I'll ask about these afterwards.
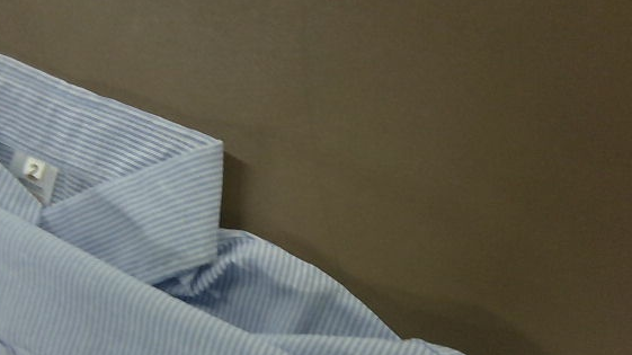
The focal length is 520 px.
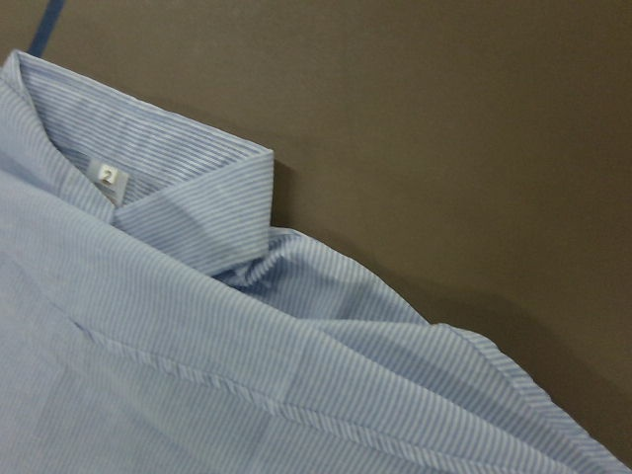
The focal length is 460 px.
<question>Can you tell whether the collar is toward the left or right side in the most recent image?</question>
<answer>left</answer>
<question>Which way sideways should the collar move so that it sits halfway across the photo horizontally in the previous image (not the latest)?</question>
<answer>right</answer>
